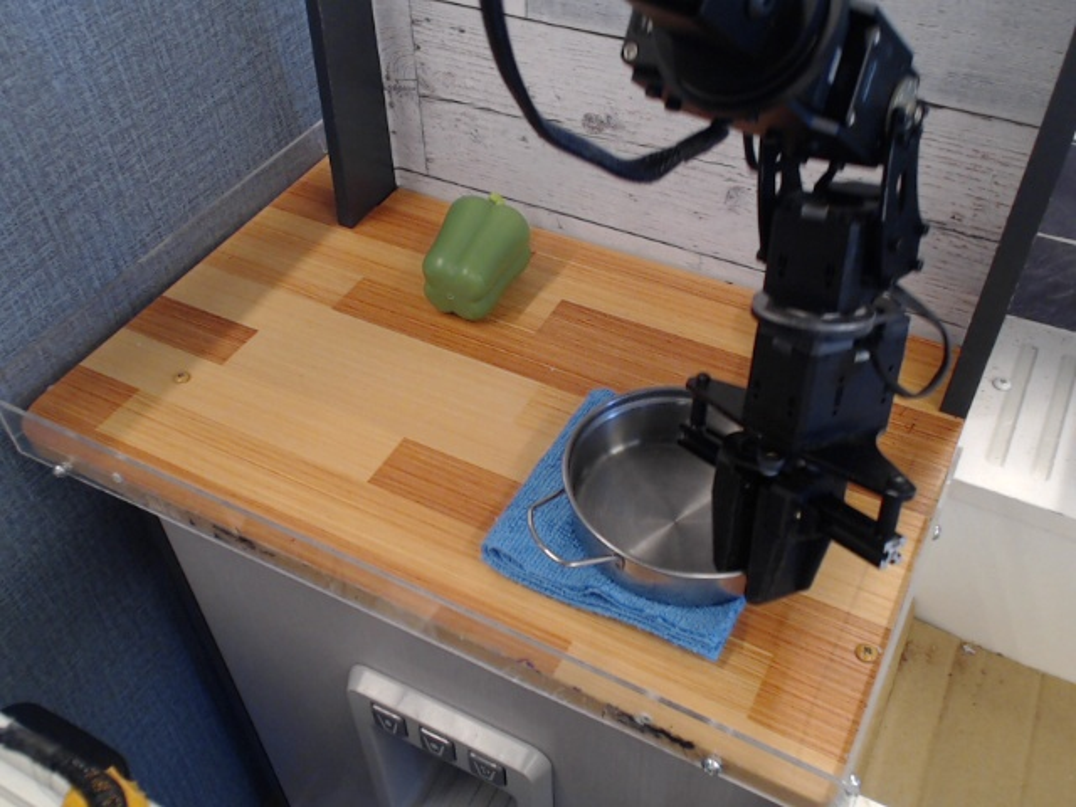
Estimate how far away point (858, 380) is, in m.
0.345
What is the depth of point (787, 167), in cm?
33.7
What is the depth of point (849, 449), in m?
0.343
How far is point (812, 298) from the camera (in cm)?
32.6
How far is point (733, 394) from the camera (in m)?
0.380
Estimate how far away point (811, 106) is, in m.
0.268
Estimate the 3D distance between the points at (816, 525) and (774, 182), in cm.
11.6
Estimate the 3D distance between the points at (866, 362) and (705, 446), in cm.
7.3
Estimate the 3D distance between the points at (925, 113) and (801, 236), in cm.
5.0
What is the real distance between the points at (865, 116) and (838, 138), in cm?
1.5
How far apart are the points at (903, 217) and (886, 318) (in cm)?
3.7
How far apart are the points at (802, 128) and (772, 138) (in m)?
0.025
